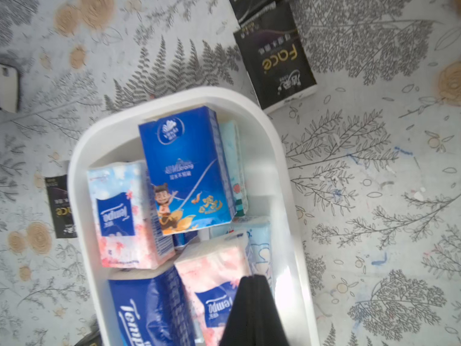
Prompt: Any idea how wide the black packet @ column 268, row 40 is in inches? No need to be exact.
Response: 2 inches

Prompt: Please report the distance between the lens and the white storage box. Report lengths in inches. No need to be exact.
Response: 6 inches

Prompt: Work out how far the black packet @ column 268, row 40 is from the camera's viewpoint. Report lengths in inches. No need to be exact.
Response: 6 inches

